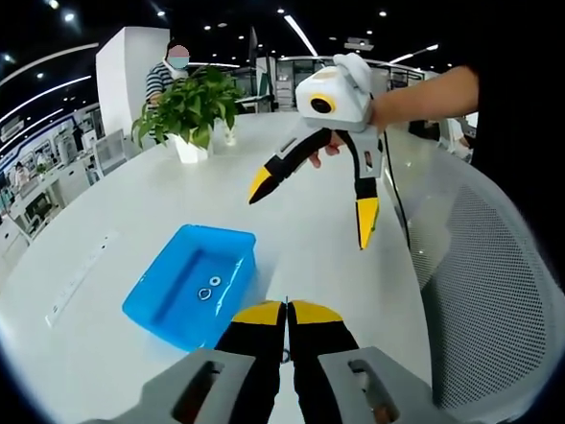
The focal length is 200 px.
**camera to pixel 240,67 distance pls**
4497 millimeters

**Which of the two, pixel 228,219 or pixel 440,259, is further from the camera?**
Pixel 228,219

**What is the true 3D distance from pixel 349,370 to pixel 388,237?**
311 millimeters

**Which one is more in the foreground, pixel 388,237 or pixel 349,370?**
Pixel 349,370

